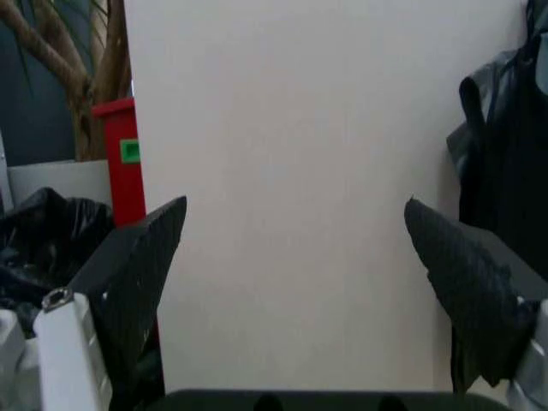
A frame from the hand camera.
I'd like the distance from the camera to the spot at <12, 193>. (in m) No need to be exact.

0.77

I'd like the distance from the camera to the spot at <398, 127>. (in m) No need to be exact.

0.42

I'd like the distance from the camera to the spot at <394, 102>. (in m) No need to be exact.

0.42

I'd like the distance from the camera to the spot at <373, 122>. (in m) No need to be exact.

0.43

I'd like the distance from the camera to the spot at <200, 254>. (in m) No need to be exact.

0.50

